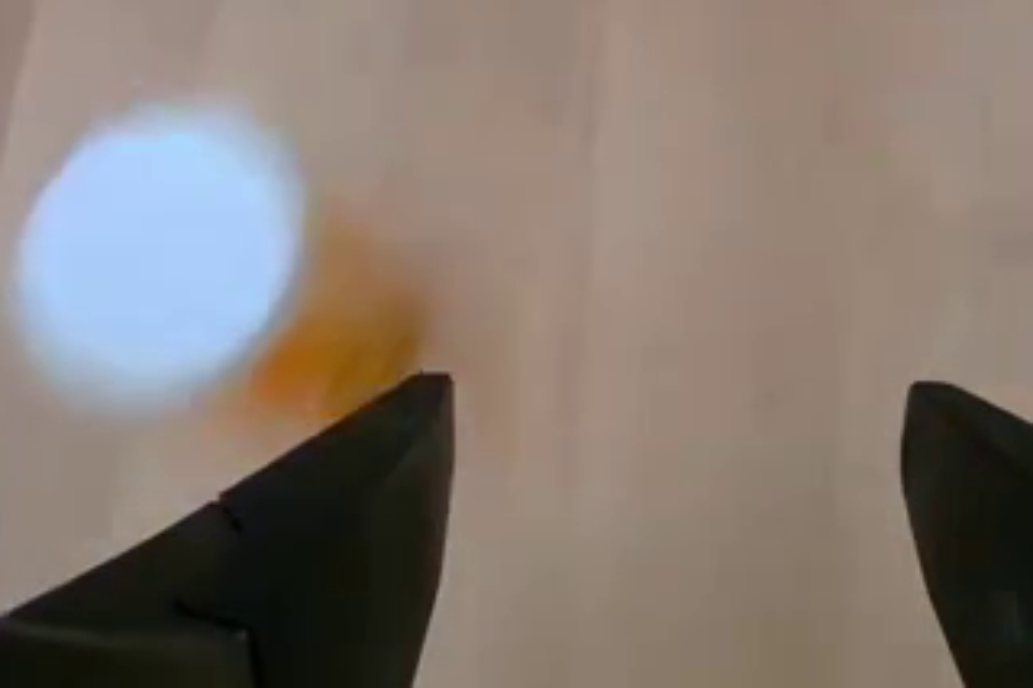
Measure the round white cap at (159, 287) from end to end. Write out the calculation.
True span ≈ 4.5 cm
Edges: (159, 108), (159, 408)
Span in the image = 408 − 108 = 300 px
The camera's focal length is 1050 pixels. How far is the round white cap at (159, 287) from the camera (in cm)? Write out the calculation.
Distance = focal length × true span ÷ span in the image = 1050 × 4.5 ÷ 300 = 15.8 cm
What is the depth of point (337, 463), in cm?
8.3
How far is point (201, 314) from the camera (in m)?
0.148
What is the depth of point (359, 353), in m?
0.211
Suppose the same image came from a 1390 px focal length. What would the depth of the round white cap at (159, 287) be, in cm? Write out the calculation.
Distance = focal length × true span ÷ span in the image = 1390 × 4.5 ÷ 300 = 20.9 cm
